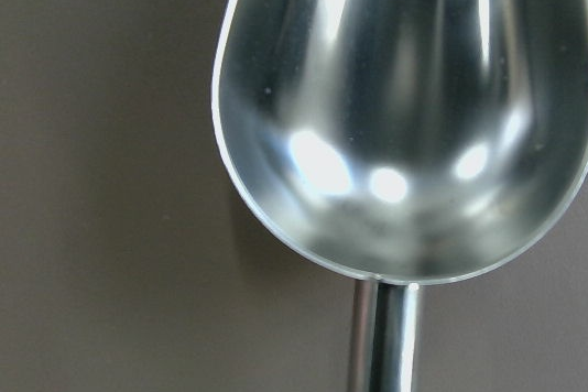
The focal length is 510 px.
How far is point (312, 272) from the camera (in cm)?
17.6
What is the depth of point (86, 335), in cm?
17.8
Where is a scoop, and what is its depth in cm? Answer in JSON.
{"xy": [407, 102], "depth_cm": 13.3}
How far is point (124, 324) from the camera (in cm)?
17.7
